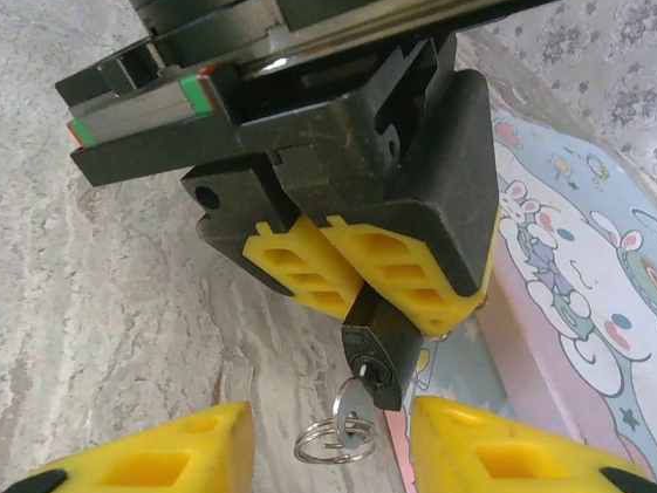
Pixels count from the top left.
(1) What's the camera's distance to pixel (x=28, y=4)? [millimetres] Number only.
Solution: 237
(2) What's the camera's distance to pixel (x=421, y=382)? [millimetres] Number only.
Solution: 186
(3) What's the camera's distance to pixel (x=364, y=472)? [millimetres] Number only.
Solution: 154
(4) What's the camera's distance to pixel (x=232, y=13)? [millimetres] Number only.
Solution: 68
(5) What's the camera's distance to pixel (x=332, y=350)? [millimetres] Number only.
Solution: 180
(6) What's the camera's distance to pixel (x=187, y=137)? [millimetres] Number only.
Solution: 81
